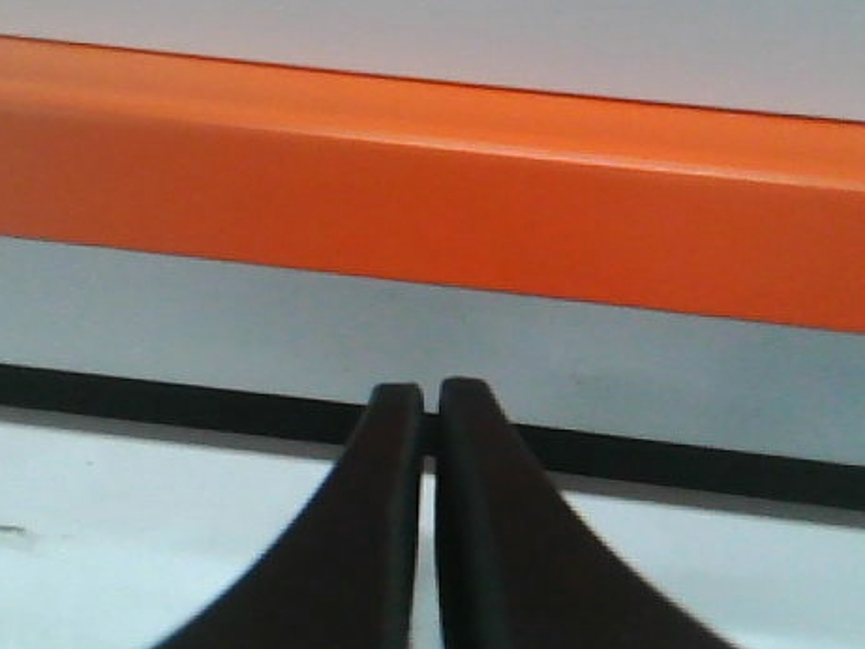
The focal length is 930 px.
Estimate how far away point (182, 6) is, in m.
0.147
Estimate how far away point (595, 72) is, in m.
0.145
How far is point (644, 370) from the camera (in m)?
0.163
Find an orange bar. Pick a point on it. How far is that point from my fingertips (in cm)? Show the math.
Where the fingertips would meet: pixel (433, 450), depth ≈ 12.0 cm
Orange bar: pixel (835, 226), depth ≈ 13.1 cm
Ahead = object depth - fingertip depth = 13.1 - 12.0 = 1.1 cm
Right of the fingertips ≈ 5.6 cm
Down from the fingertips ≈ -2.9 cm
Distance = √(ahead² + right² + down²) = √(1.1² + 5.6² + (-2.9)²) = 6.4 cm
